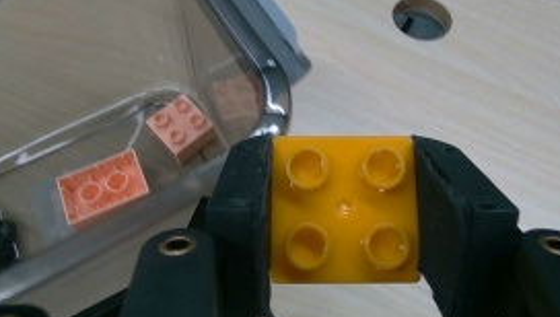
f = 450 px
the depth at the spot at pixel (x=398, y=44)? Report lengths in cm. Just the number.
35.0
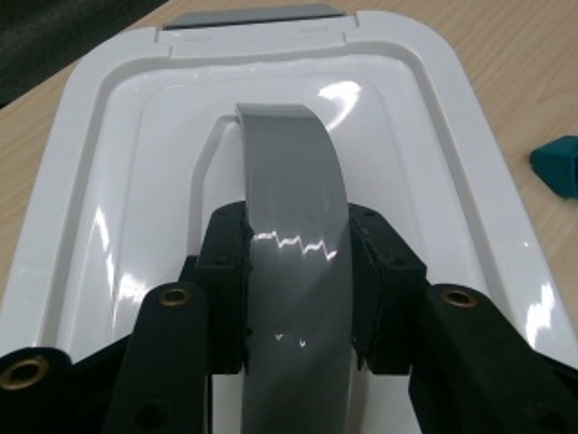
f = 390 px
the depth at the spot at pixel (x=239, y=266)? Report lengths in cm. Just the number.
7.6
